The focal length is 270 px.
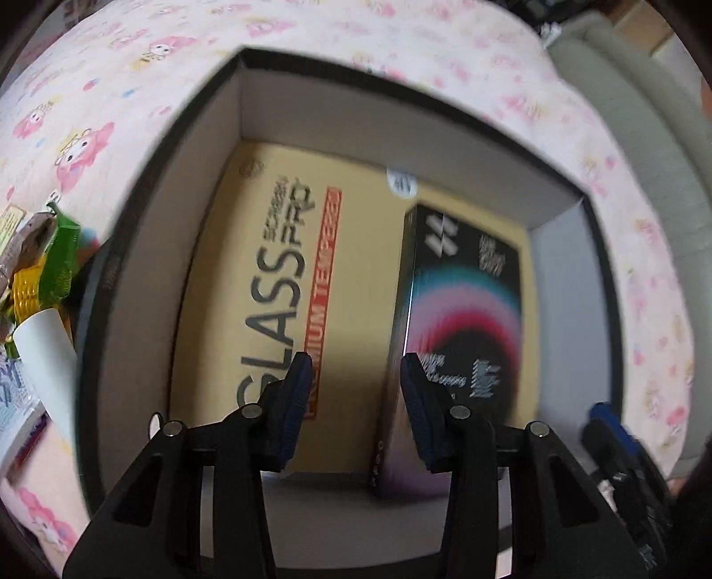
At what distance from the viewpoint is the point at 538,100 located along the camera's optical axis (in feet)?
1.135

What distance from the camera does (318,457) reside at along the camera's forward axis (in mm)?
133

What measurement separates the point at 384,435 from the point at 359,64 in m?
0.397

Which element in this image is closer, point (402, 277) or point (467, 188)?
point (402, 277)

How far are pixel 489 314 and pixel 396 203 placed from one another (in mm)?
104

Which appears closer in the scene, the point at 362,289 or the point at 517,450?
the point at 517,450

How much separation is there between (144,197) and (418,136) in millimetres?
162

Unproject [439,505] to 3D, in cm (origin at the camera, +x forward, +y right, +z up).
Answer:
(12.3, 5.2, -13.3)

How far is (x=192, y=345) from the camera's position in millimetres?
129

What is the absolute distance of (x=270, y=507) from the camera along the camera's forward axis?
0.104 m

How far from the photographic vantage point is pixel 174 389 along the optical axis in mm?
119

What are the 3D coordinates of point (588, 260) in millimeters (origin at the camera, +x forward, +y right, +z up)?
(169, 200, 25)

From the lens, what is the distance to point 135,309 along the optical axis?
0.084m

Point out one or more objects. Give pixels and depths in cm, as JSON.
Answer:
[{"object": "yellow package", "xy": [248, 285], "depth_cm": 14.7}]

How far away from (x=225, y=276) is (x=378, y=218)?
4.24 inches

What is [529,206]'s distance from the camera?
20.4cm

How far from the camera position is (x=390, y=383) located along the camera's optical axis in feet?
0.490

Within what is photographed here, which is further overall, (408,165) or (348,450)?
(408,165)
